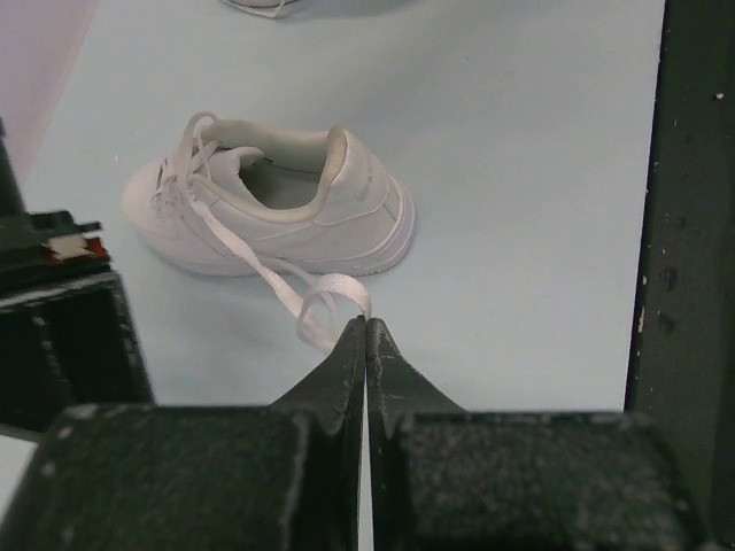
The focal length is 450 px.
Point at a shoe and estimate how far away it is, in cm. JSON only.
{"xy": [317, 207], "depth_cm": 25.9}
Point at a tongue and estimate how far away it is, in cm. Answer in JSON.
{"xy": [225, 163], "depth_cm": 28.5}
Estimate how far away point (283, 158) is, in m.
0.303
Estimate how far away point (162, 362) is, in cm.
39.7
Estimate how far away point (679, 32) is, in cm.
30.0
